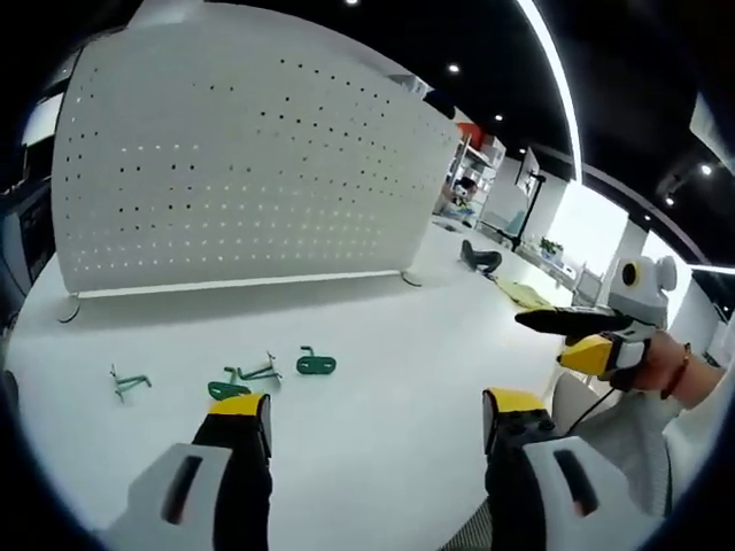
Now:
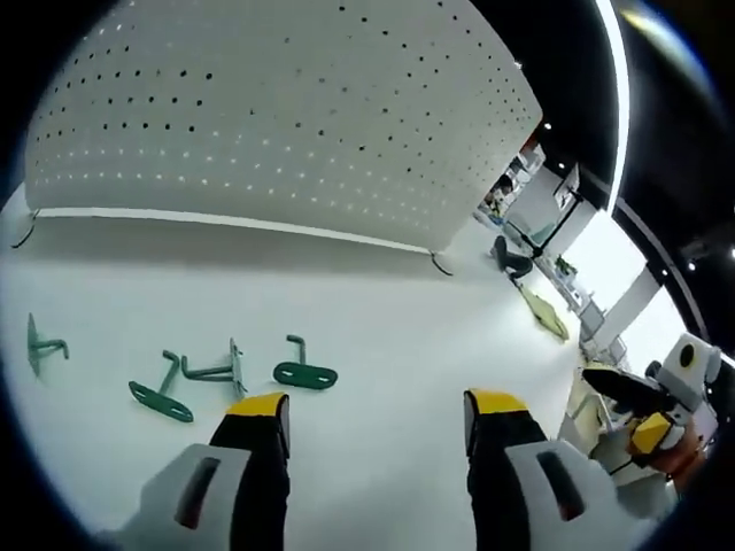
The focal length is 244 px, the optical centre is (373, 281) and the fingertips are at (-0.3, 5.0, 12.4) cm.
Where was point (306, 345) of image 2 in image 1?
[313, 350]
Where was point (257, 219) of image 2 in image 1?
[251, 278]
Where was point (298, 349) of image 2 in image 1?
[309, 353]
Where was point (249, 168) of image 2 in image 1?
[234, 244]
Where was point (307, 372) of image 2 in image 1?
[317, 362]
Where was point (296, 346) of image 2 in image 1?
[308, 351]
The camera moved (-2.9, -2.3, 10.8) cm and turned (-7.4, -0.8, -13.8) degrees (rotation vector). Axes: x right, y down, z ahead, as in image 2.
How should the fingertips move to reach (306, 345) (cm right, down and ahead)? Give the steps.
In image 1: (313, 350)
Lens distortion: small
With the camera's turn undone = (313, 350) rotated by (7.4, 0.8, 13.8) degrees = (307, 302)
Disparity in y = 302 - 345 = -43 px
Pixels from centre = 302 - 281 = 21 px
Depth = (focal length * move down - pixels from centre * move ahead) / disparity = (244 * (-2.3) - 21 * 10.8) / (-43) = (-561.2 - 226.8) / (-43) = -788 / (-43) = 18.3 cm
Right of the camera ~ -5.3 cm
Down from the camera ~ 5.1 cm
Offset = (right, down, depth) - fingertips = (-5.3, 5.1, 18.3) - (-0.3, 5.0, 12.4) = (-5.0, 0.1, 5.9) cm
Between the fingers? no
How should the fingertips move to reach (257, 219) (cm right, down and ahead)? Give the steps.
In image 1: (251, 278)
Lens distortion: small
With the camera's turn undone = (251, 278) rotated by (7.4, 0.8, 13.8) degrees = (261, 218)
Disparity in x = 261 - 257 = 4 px, too small to triangulate
Depth ~ 25.4 cm
Right of the camera ~ -13.4 cm
Down from the camera ~ -7.1 cm
Offset = (right, down, depth) - fingertips = (-13.4, -7.1, 25.4) - (-0.3, 5.0, 12.4) = (-13.1, -12.1, 13.0) cm
Between the fingers? no
